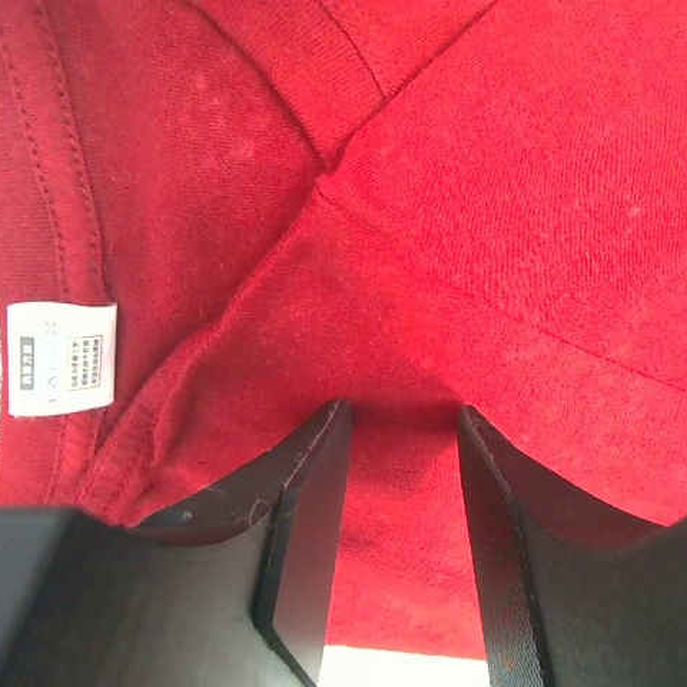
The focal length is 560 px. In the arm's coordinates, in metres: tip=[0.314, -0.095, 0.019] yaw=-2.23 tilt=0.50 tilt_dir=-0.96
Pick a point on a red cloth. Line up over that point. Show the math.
Red cloth: at (576, 218)
Going straight down, the gripper lands at: (397, 414)
Offset right in the picture ≈ 0.043 m
Offset up in the picture ≈ 0.051 m
Picture right, in the arm's axes = (cos(yaw), sin(yaw)) = (cos(-2.23), sin(-2.23)) = (-0.612, -0.790)
Picture up, in the arm's axes = (-sin(yaw), cos(yaw)) = (0.790, -0.612)
Move = offset right · picture right + offset up · picture up = 0.043 · (-0.612, -0.790) + 0.051 · (0.790, -0.612) = (0.014, -0.065) m
Goal = tip + move = (0.314, -0.095) + (0.014, -0.065) = (0.328, -0.160) m
Distance to move = √(0.014² + (-0.065)²) = 0.066 m
Lined up before the move (within 0.02 m)? 0.066 ≥ 0.02, so no
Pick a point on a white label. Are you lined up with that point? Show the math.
White label: at (60, 342)
Going straight down, the gripper lands at: (397, 414)
Offset right in the picture ≈ -0.078 m
Offset up in the picture ≈ 0.027 m
Picture right, in the arm's axes = (cos(yaw), sin(yaw)) = (cos(-2.23), sin(-2.23)) = (-0.612, -0.790)
Picture up, in the arm's axes = (-sin(yaw), cos(yaw)) = (0.790, -0.612)
Move = offset right · picture right + offset up · picture up = -0.078 · (-0.612, -0.790) + 0.027 · (0.790, -0.612) = (0.069, 0.045) m
Goal = tip + move = (0.314, -0.095) + (0.069, 0.045) = (0.383, -0.050) m
Distance to move = √(0.069² + 0.045²) = 0.082 m
Lined up (within 0.02 m)? 0.082 ≥ 0.02, so no
